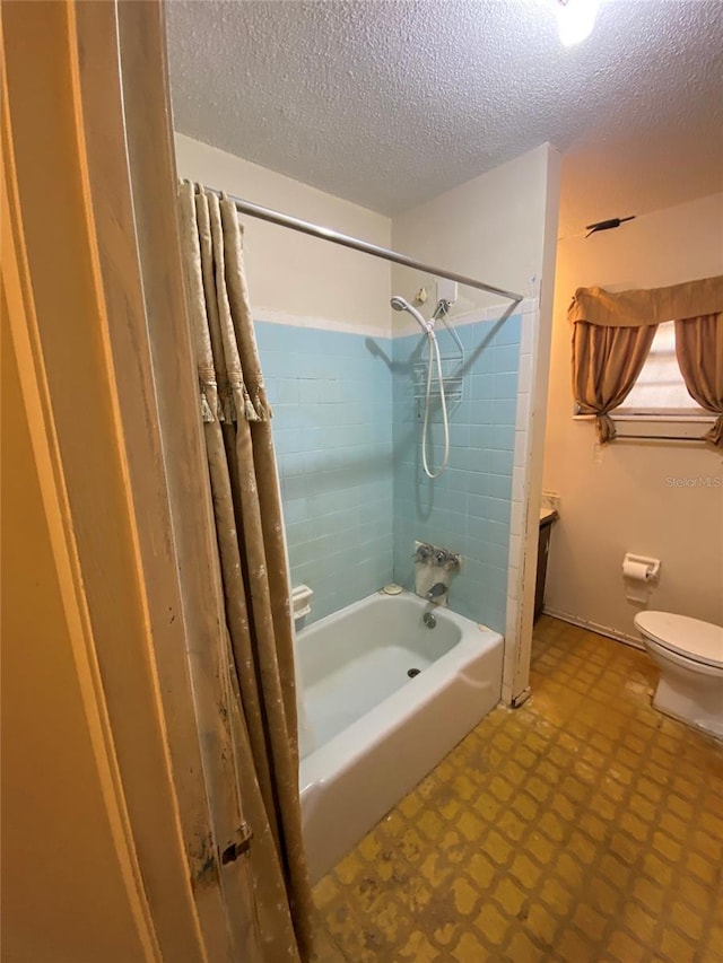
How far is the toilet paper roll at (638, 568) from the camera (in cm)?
207.4
